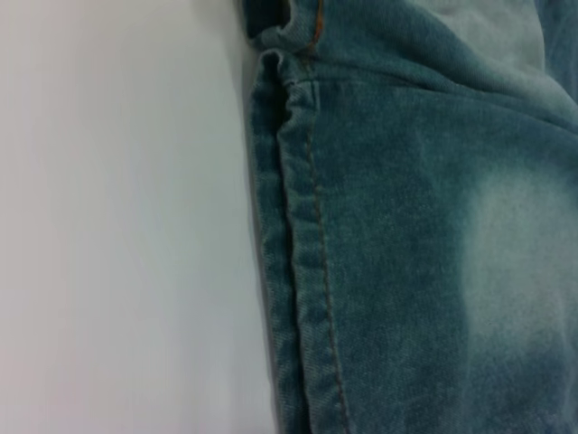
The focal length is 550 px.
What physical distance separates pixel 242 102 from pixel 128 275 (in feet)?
0.263

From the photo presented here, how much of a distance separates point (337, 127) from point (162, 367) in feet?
0.388

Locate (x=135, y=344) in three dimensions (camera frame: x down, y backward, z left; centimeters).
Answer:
(3.7, -16.4, 4.4)

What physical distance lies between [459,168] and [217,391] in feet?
0.512

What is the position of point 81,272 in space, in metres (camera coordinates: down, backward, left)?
(0.015, -0.158, 0.057)

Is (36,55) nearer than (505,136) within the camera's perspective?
Yes

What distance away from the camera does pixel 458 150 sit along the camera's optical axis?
26.5cm

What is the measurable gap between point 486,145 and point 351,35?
0.098m

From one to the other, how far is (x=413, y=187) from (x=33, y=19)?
157 mm

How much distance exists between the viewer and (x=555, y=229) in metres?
0.327

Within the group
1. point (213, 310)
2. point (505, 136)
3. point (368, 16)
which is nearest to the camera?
point (213, 310)

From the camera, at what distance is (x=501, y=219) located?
289 mm

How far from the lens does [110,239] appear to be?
0.541 feet

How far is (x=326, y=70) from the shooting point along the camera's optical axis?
223 millimetres

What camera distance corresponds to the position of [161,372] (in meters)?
0.167

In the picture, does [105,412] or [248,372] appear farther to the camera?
[248,372]

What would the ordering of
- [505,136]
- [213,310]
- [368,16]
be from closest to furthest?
[213,310] → [368,16] → [505,136]

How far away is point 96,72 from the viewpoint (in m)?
0.173

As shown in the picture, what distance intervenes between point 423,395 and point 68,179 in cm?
15.9

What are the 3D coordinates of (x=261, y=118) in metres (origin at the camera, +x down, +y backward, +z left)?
(-0.039, -0.210, 0.008)

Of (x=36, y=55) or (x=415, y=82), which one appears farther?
(x=415, y=82)

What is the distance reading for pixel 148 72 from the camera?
18.4cm

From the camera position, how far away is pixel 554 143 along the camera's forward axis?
0.303 meters
